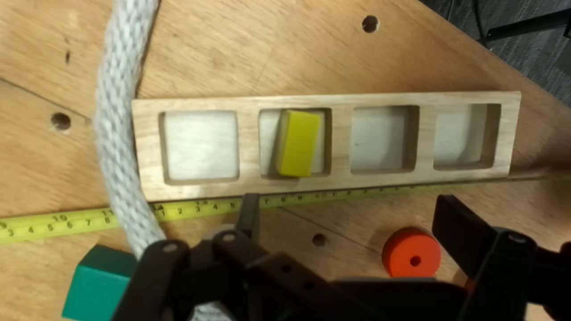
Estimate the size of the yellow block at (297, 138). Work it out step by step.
Physical size ≈ 3.4 cm
Opposite edges: (293, 176), (301, 111)
Size in the image = √((301 - 293)² + (176 - 111)²) = 65 px
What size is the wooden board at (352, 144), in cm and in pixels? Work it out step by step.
Physical size ≈ 20.9 cm
Opposite edges: (137, 150), (513, 140)
Size in the image = √((513 - 137)² + (150 - 140)²) = 376 px
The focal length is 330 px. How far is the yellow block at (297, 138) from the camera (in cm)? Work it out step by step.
Depth = focal length × physical size / size in the image = 330 × 3.4 / 65 = 17.3 cm
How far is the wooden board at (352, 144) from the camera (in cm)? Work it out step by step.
Depth = focal length × physical size / size in the image = 330 × 20.9 / 376 = 18.3 cm
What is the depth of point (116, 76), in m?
0.155
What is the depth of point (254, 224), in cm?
13.0
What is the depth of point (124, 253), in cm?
18.2
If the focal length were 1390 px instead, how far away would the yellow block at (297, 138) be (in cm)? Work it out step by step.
Depth = focal length × physical size / size in the image = 1390 × 3.4 / 65 = 72.7 cm
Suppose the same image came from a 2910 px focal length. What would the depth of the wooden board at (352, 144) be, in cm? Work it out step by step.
Depth = focal length × physical size / size in the image = 2910 × 20.9 / 376 = 161.8 cm
